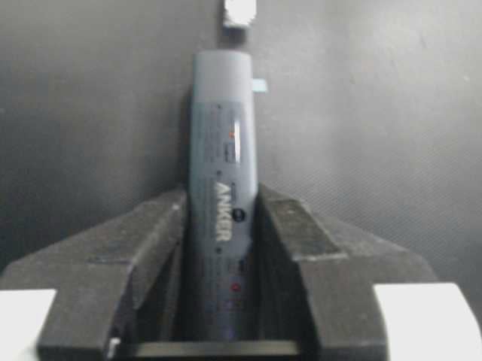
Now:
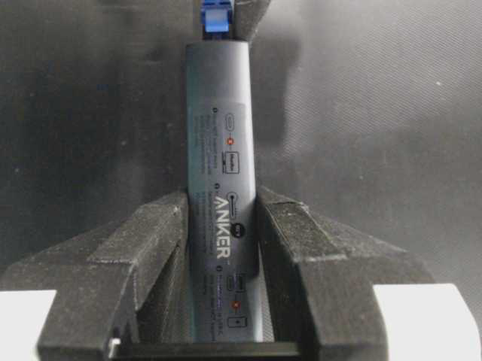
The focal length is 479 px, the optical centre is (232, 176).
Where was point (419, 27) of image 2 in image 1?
out of view
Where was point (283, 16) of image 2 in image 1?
out of view
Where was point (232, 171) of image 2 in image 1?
moved
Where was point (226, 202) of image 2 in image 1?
moved
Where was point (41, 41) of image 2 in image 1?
out of view
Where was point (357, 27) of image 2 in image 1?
out of view
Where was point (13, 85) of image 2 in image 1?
out of view
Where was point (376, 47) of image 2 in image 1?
out of view
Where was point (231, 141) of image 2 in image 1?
moved
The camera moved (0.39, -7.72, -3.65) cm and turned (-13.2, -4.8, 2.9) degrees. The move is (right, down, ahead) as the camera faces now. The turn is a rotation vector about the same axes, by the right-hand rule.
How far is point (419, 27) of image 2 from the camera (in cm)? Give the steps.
Match in image 1: out of view, so can't triangulate
Depth ≈ 22.7 cm
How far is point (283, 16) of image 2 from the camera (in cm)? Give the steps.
Match in image 1: out of view, so can't triangulate
Depth ≈ 22.7 cm
